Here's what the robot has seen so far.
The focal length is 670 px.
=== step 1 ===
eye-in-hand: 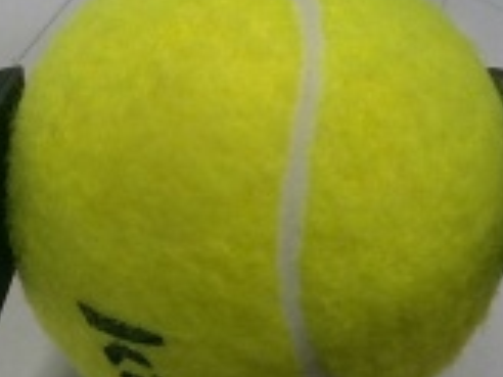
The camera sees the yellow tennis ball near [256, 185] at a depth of 5.8 centimeters.
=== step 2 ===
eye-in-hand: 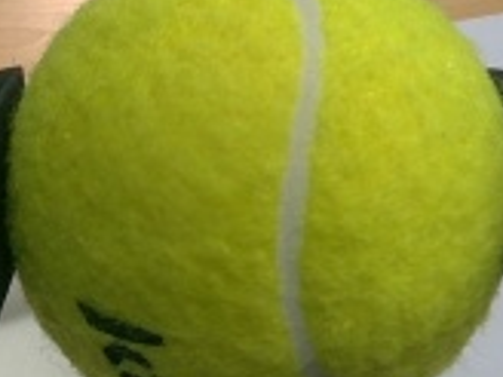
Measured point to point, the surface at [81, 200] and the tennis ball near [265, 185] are 1.8 centimeters apart.
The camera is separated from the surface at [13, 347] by 24.9 centimeters.
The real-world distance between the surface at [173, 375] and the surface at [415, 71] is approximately 3.8 centimeters.
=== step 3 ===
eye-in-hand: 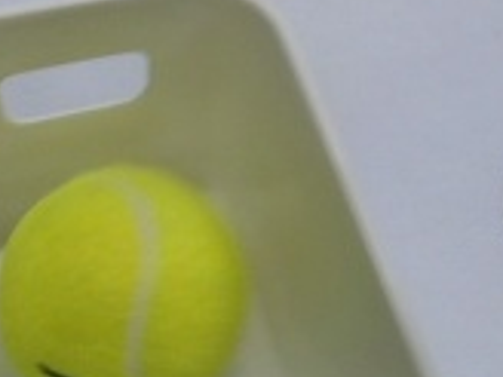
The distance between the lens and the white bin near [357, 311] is 14.8 centimeters.
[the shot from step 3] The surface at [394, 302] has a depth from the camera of 13.1 centimeters.
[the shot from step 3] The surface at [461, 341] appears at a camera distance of 23.1 centimeters.
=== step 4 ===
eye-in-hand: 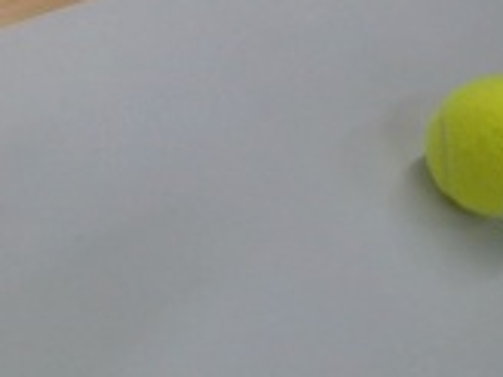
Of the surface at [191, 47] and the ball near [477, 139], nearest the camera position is the ball near [477, 139].
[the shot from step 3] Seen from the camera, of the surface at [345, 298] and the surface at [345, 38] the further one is the surface at [345, 38].
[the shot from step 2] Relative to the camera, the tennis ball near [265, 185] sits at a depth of 5.9 centimeters.
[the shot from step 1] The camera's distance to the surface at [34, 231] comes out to 6.8 centimeters.
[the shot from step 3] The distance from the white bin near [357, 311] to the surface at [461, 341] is 9.9 centimeters.
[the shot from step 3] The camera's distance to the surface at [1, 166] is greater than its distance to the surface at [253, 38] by 3.1 centimeters.
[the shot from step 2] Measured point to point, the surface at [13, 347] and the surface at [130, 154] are 21.5 centimeters apart.
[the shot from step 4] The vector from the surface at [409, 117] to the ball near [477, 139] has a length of 7.8 centimeters.
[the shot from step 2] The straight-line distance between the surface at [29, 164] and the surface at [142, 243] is 1.8 centimeters.
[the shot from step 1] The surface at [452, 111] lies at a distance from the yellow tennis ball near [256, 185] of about 2.2 centimeters.
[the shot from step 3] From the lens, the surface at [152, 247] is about 15.8 centimeters away.
